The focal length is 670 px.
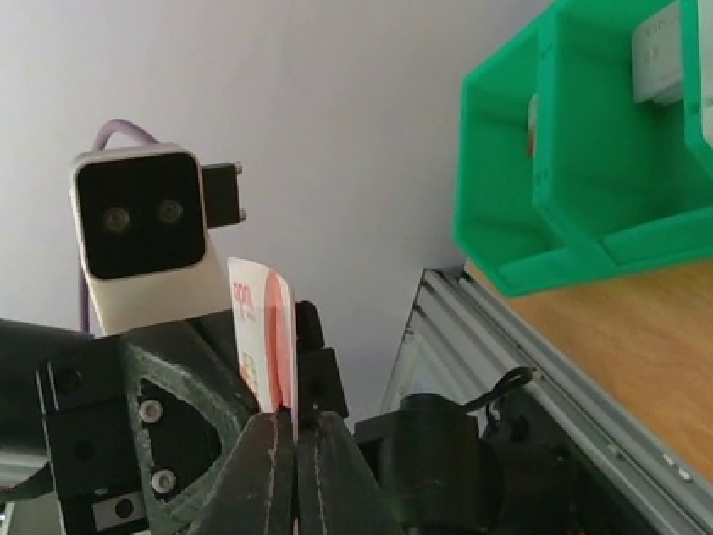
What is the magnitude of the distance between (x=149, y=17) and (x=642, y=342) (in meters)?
0.477

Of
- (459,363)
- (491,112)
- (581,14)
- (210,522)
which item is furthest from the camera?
(459,363)

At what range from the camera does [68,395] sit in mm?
205

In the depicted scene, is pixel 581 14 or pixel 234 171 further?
pixel 581 14

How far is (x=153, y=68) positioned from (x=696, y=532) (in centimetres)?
53.9

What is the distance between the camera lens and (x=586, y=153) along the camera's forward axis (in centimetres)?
42.8

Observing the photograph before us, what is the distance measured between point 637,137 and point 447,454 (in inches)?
9.27

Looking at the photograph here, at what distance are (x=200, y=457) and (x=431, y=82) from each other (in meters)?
0.544

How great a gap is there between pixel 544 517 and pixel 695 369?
130 millimetres

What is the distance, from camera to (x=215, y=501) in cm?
6.7

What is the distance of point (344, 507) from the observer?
67 millimetres

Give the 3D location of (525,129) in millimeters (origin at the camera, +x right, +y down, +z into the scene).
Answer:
(140, -116, 564)

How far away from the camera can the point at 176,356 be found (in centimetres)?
18.4

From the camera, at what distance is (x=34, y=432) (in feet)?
0.874

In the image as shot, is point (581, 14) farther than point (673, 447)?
Yes

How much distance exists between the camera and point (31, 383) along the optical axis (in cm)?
26.4

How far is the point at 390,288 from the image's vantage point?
0.756 metres

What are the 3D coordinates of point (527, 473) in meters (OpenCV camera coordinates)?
(0.107, 0.130, 0.445)

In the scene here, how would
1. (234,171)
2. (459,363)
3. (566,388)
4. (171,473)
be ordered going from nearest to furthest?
(171,473)
(234,171)
(566,388)
(459,363)

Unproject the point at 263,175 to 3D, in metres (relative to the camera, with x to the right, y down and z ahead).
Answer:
(-0.095, -0.094, 0.666)

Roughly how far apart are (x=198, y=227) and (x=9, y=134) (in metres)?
0.457

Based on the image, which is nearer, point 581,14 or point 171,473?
point 171,473

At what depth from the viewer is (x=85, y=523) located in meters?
0.211
